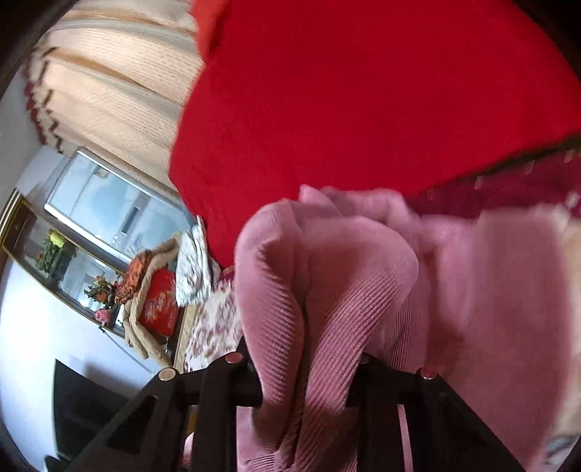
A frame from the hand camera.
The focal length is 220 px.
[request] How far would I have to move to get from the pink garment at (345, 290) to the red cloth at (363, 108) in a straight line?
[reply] 282 millimeters
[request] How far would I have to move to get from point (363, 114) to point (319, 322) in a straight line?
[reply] 294 millimeters
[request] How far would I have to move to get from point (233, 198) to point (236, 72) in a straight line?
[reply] 342 millimeters
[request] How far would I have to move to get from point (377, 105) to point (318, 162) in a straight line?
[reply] 145 millimeters
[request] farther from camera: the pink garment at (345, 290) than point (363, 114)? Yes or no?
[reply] No
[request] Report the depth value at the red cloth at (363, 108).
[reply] Its depth is about 250 millimeters.
